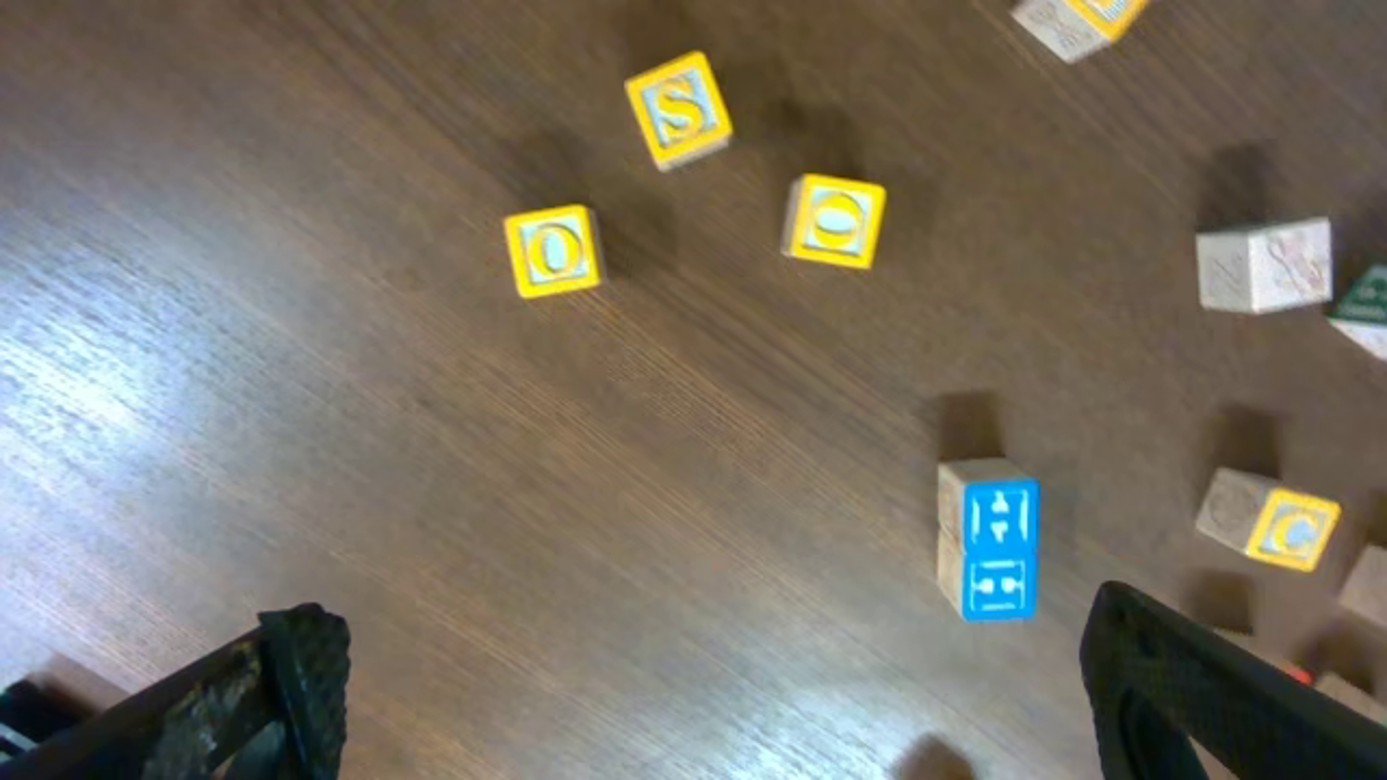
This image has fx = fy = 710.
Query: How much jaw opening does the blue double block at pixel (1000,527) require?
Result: 30 mm wide.
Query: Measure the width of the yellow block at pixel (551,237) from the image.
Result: I'd estimate 32 mm.
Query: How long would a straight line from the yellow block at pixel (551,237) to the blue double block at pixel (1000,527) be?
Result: Roughly 211 mm in a straight line.
